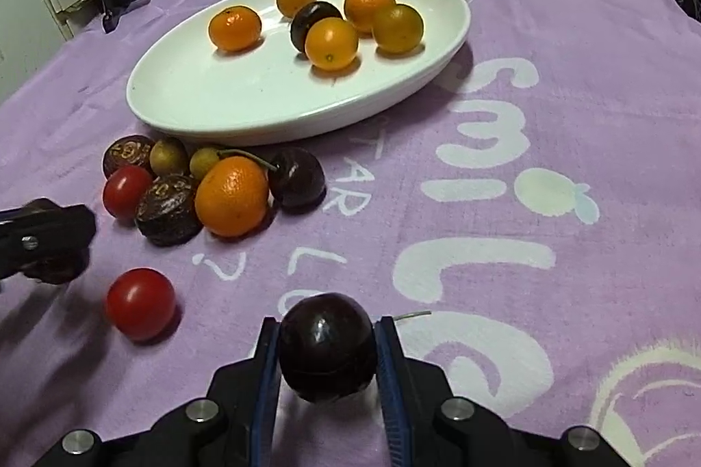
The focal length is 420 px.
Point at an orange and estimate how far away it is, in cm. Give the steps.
Location: (232, 195)
Opposite edges: (231, 156), (231, 237)
Apparent size = 237 - 156 = 81 px
Real size ~ 3.8 cm
Distance from the camera = focal length * real size / apparent size = 420 * 3.8 / 81 = 19.7 cm
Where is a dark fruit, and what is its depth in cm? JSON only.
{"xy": [327, 356], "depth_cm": 10.1}
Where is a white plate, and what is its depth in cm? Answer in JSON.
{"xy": [201, 94], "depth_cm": 29.4}
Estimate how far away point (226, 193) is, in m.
0.19
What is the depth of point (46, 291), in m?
0.20
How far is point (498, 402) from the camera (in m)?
0.13
